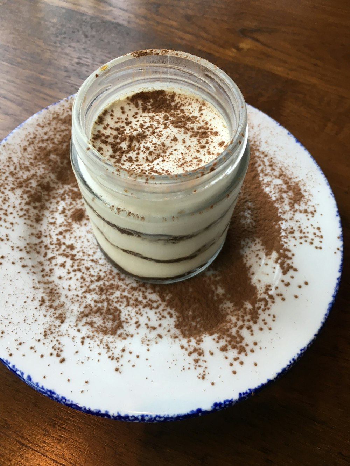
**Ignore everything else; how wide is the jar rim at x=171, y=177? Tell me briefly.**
Looks like 6.8 cm.

